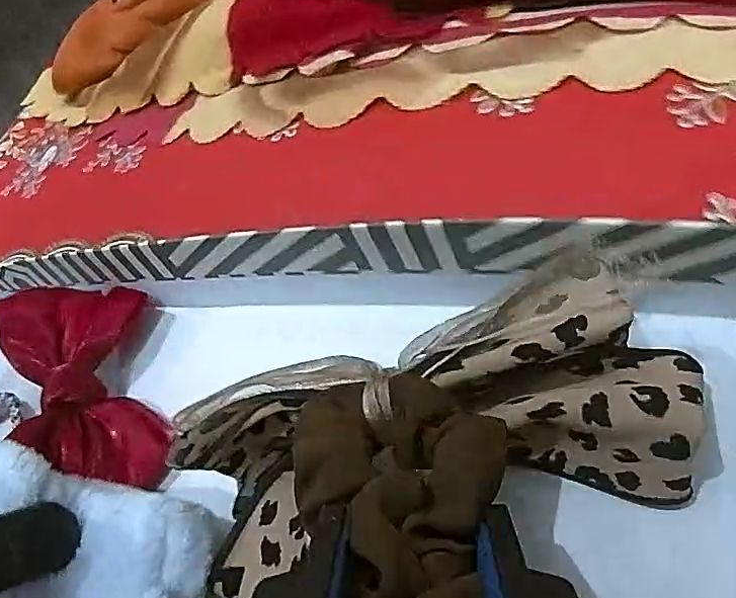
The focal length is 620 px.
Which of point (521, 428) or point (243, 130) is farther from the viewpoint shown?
point (243, 130)

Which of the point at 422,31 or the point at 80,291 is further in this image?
the point at 422,31

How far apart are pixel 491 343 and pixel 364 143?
13.2cm

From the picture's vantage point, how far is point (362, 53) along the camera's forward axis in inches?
10.83

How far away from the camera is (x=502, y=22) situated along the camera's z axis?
25.3 centimetres

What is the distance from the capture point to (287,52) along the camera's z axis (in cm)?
29.6

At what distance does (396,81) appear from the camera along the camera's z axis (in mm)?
256

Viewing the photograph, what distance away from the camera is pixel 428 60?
0.26m

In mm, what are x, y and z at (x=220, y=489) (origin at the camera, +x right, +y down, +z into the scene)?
(-45, 56, 177)

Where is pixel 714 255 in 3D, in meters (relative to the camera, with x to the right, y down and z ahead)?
(0.080, -0.012, 0.129)

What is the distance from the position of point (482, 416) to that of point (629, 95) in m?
0.15

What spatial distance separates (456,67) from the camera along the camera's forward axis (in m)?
0.25

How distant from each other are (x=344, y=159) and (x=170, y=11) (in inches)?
7.92

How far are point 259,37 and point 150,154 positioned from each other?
0.277 feet

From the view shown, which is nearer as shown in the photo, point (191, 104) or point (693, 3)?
point (693, 3)

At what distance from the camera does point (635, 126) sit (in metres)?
0.20

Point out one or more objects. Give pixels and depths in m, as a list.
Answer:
- leopard bow scrunchie [478, 429]: 0.124 m

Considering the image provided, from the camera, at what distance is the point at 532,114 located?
0.22 metres
